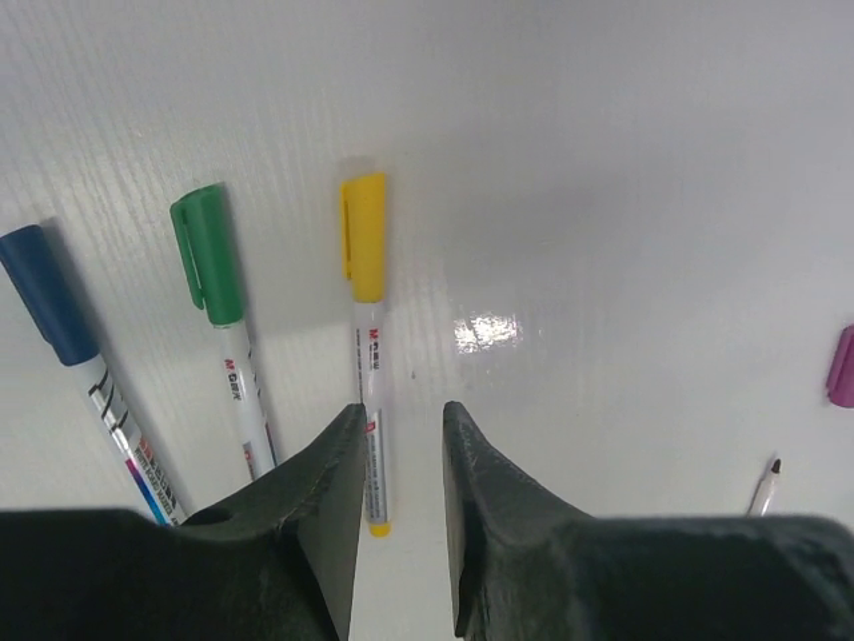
Suppose someone pokes the pen located at (28, 259) so it slides right in the picture; does it go toward the centre or away from the centre of the frame?
=> toward the centre
Suppose someone rolled the green cap located at (200, 223) directly at the pen located at (28, 259). Would it head toward the left or right of the photo?
=> left
Camera's-eye view: which sideways move, left or right, would risk hitting the green cap located at (200, 223)?
=> left
